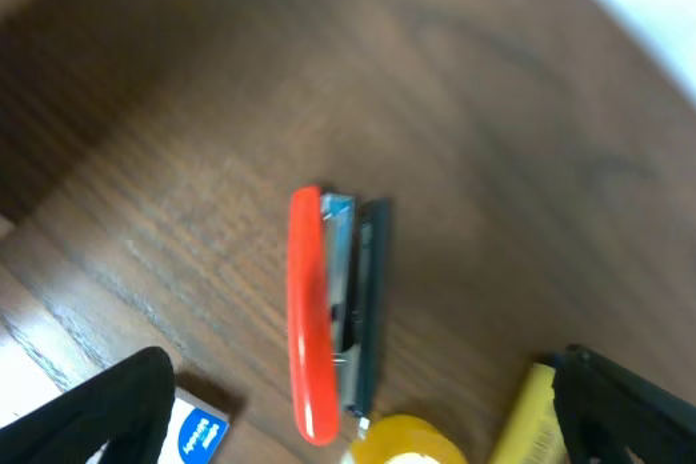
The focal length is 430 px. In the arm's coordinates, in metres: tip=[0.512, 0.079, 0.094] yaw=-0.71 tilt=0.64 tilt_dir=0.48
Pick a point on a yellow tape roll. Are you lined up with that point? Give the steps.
Yellow tape roll: at (406, 442)
Where the gripper would land if lowered straight down: (304, 341)
Error right in the image ≈ 0.045 m
Error up in the image ≈ -0.043 m
Image right, in the arm's axes = (cos(yaw), sin(yaw)) = (cos(-0.71), sin(-0.71)) = (0.758, -0.652)
Image up, in the arm's axes = (-sin(yaw), cos(yaw)) = (0.652, 0.758)
Move = error right × image right + error up × image up = 0.045 × (0.758, -0.652) + (-0.043) × (0.652, 0.758) = (0.006, -0.062) m
Goal = tip + move = (0.512, 0.079) + (0.006, -0.062) = (0.518, 0.017) m
Distance to move = √(0.006² + (-0.062)²) = 0.062 m
Lined up (within 0.02 m)? 0.062 ≥ 0.02, so no
